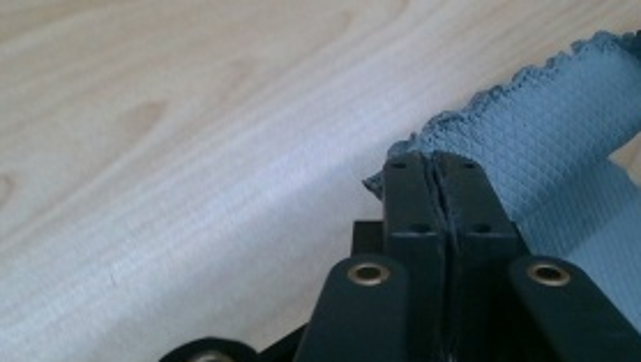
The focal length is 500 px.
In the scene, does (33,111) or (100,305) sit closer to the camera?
(100,305)

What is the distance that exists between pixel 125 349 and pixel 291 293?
4.8cm

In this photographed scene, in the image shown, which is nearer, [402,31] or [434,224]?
[434,224]

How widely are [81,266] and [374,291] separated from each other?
117mm

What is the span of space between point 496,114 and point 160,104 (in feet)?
0.397

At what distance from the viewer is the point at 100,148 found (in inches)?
6.81

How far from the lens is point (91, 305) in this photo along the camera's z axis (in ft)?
0.499

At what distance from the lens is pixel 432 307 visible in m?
0.077

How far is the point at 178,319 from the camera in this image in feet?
0.499

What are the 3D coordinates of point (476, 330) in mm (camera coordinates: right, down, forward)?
(24, 23, 76)

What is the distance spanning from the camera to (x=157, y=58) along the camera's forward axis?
0.190m

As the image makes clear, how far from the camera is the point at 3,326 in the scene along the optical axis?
0.148m

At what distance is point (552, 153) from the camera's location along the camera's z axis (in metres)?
0.112

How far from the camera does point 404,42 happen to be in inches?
8.06

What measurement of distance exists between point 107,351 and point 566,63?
146 millimetres

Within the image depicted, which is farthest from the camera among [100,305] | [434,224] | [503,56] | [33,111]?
[503,56]

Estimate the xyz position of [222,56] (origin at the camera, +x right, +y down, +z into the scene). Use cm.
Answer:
(-3.6, -4.7, 19.3)

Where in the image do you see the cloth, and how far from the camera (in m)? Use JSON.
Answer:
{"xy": [559, 137], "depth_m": 0.114}
